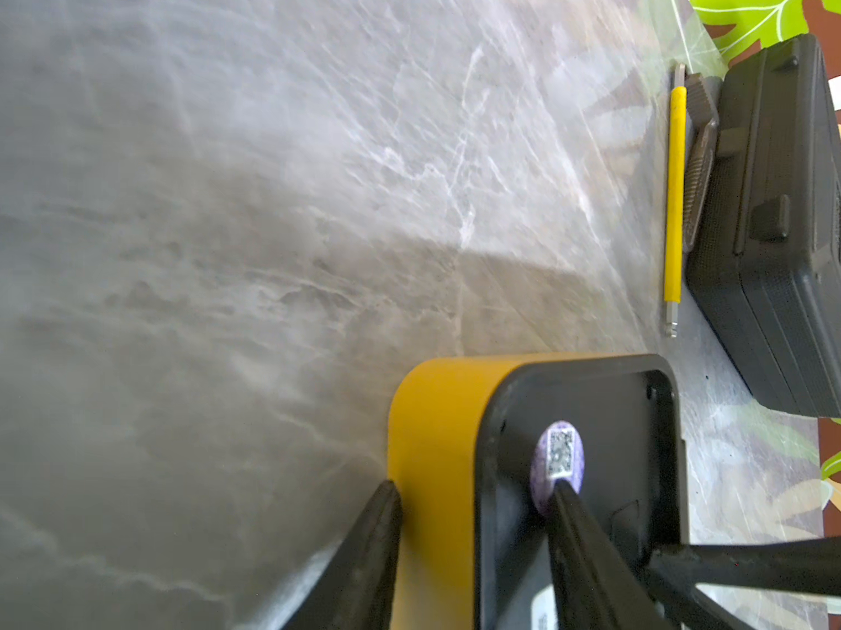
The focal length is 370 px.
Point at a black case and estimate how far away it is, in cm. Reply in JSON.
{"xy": [770, 256], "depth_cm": 21.3}
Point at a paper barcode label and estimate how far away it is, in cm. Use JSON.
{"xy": [545, 610], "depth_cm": 9.2}
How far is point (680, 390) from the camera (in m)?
0.24
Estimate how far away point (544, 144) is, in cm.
16.4
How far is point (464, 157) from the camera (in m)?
0.13
